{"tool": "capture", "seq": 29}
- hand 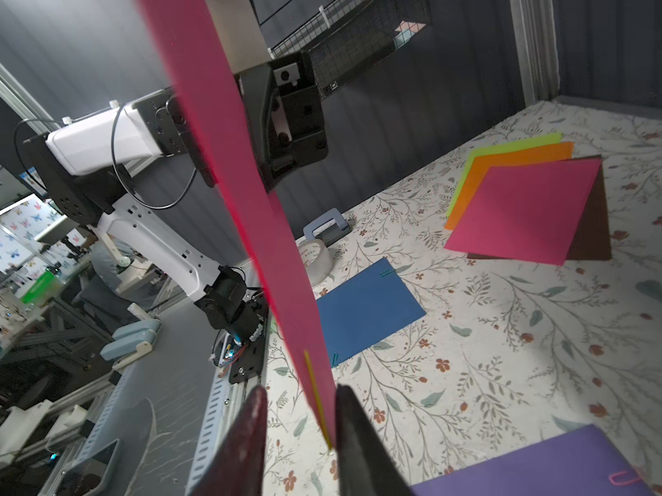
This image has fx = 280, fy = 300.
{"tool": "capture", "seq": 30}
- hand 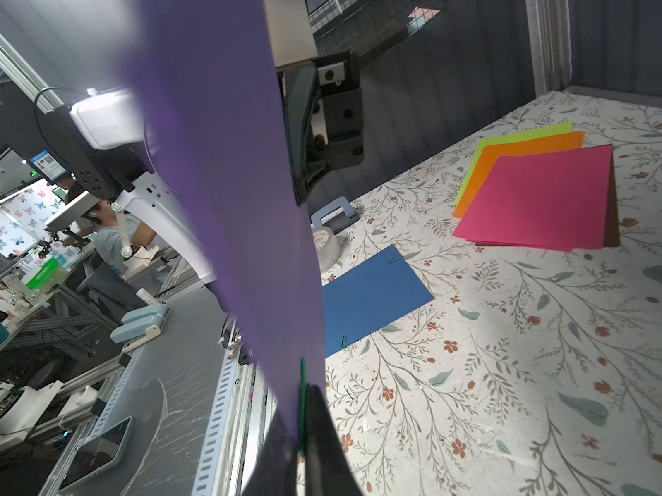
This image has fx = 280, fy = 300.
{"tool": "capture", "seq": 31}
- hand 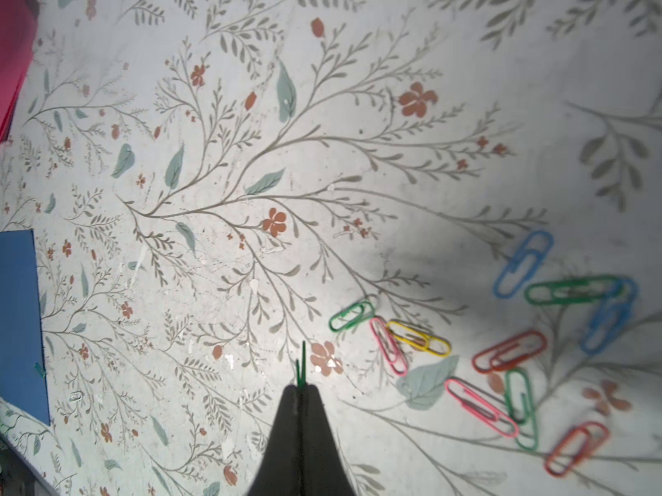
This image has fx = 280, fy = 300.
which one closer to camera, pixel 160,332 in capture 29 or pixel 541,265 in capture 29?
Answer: pixel 541,265 in capture 29
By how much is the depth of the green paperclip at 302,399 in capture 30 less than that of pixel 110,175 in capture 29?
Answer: 11.7 inches
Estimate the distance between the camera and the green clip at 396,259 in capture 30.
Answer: 20.4 inches
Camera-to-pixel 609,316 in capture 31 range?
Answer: 4.3 inches
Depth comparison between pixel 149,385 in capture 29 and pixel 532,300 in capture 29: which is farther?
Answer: pixel 149,385 in capture 29
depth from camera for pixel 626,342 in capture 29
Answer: 11.5 inches
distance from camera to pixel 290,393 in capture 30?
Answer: 3.2 inches
